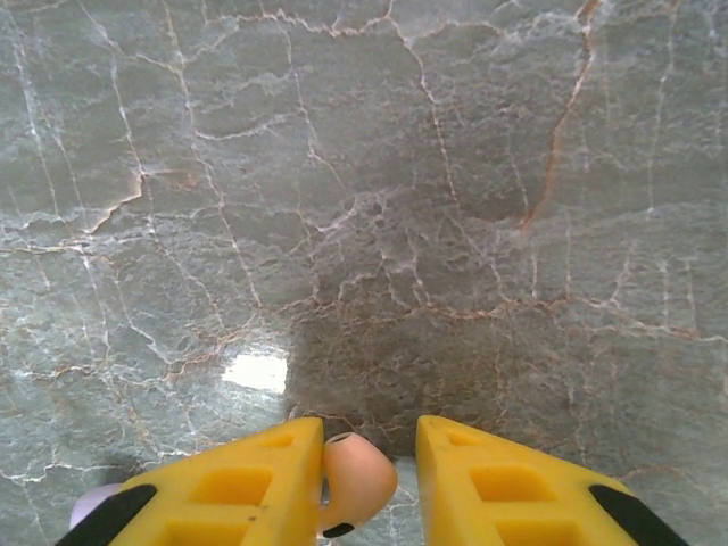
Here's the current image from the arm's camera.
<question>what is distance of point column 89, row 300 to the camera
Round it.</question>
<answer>That's 10 centimetres.</answer>
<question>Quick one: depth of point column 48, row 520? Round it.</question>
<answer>That's 12 centimetres.</answer>
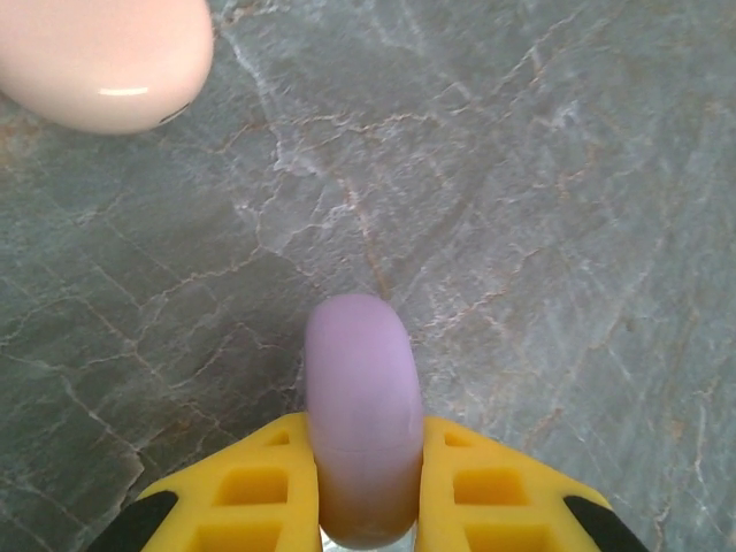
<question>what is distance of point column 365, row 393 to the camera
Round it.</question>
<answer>That's 7 centimetres.</answer>
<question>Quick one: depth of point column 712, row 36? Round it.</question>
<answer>That's 31 centimetres.</answer>
